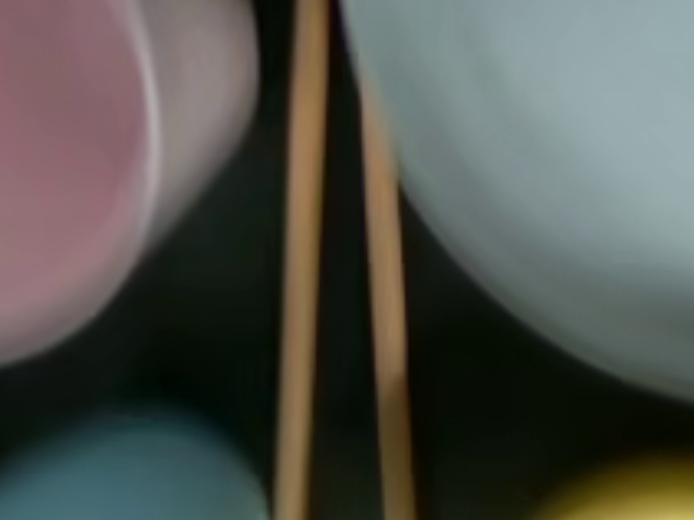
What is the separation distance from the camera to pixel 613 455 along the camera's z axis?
245mm

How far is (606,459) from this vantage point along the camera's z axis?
0.246 meters

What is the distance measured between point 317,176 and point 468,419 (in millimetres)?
67

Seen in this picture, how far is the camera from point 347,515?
265 millimetres

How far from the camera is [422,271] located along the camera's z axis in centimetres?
24.2

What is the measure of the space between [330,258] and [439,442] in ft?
0.168

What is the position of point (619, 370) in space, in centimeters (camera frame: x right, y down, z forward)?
(6.3, 2.5, 23.9)

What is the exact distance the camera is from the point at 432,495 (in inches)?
10.20

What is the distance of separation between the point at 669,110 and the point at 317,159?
0.077 metres

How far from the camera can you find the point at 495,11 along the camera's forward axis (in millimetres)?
221

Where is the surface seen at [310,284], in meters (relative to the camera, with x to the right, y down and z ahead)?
(-0.007, 0.005, 0.246)

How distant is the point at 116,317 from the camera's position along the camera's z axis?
0.264 meters

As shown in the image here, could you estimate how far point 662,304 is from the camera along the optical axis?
231 mm

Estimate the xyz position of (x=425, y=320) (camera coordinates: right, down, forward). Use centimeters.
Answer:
(1.9, 1.4, 24.6)

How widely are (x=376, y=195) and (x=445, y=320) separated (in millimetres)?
33

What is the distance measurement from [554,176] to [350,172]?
45 mm

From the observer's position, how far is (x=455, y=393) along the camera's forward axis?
250 millimetres

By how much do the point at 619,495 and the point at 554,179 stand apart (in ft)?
0.236
